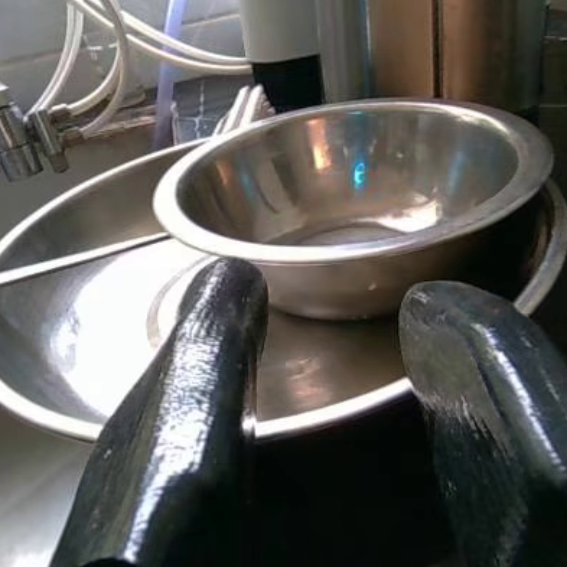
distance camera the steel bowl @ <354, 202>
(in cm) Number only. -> 22.1
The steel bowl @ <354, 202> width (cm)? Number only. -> 10.3
